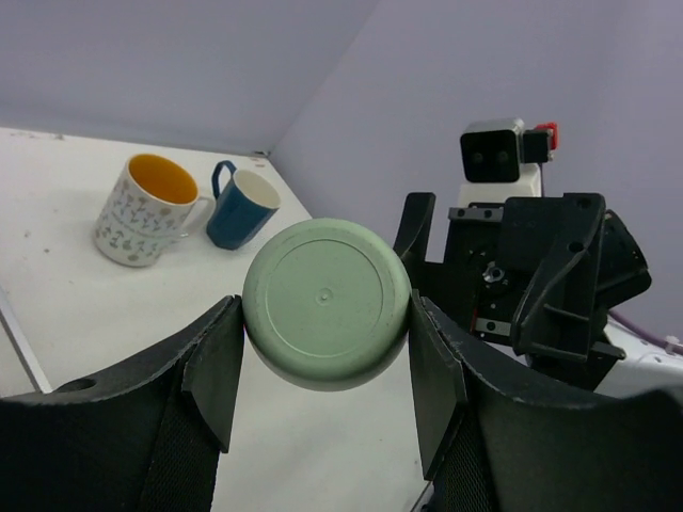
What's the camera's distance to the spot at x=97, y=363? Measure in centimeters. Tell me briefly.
The camera sees the spot at x=97, y=363 at a depth of 41.5 cm.
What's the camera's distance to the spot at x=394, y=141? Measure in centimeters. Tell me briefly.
The camera sees the spot at x=394, y=141 at a depth of 84.6 cm.
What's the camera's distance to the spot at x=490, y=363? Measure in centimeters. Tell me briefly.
The camera sees the spot at x=490, y=363 at a depth of 9.7 cm.
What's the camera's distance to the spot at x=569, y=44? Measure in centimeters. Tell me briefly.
The camera sees the spot at x=569, y=44 at a depth of 66.8 cm.
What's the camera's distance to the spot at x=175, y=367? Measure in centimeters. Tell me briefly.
The camera sees the spot at x=175, y=367 at a depth of 9.2 cm.
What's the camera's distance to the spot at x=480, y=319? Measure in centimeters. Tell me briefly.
The camera sees the spot at x=480, y=319 at a depth of 28.0 cm.
